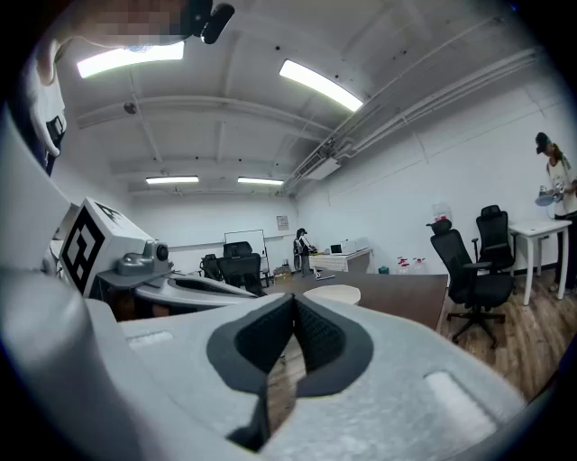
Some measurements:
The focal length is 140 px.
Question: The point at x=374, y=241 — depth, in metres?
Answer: ~2.90 m.

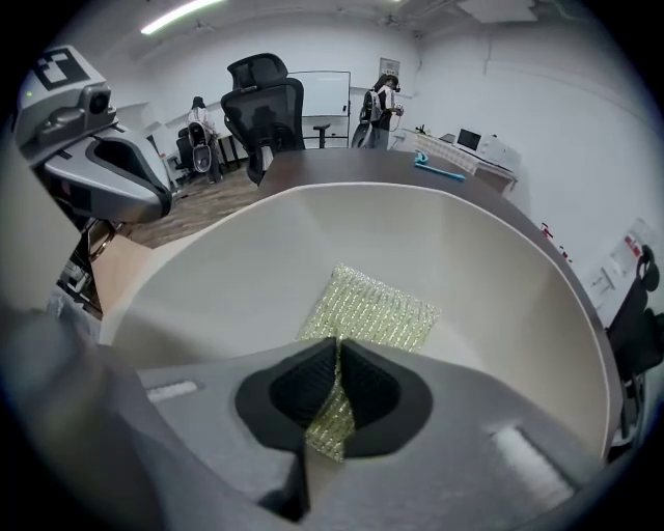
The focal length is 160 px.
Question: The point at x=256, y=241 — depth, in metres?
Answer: ~0.10 m.

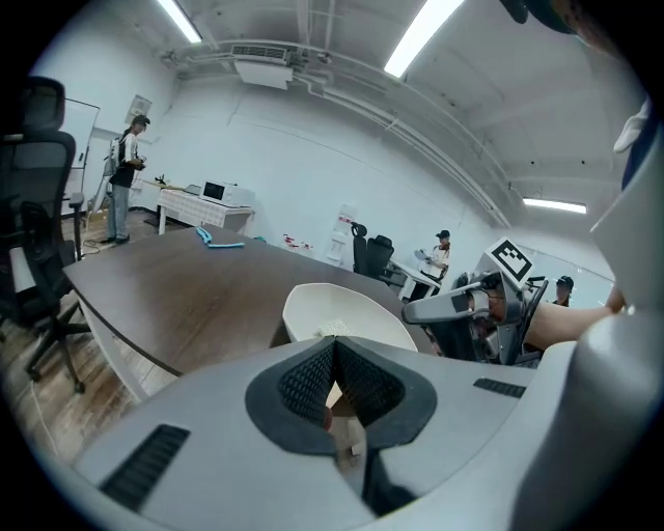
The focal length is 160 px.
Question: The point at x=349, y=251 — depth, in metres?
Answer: ~2.83 m.

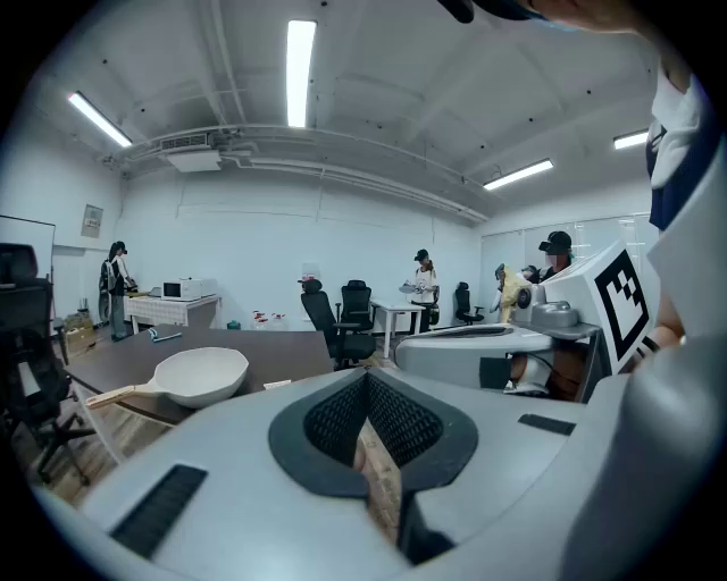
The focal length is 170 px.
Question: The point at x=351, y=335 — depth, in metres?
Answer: ~2.04 m.

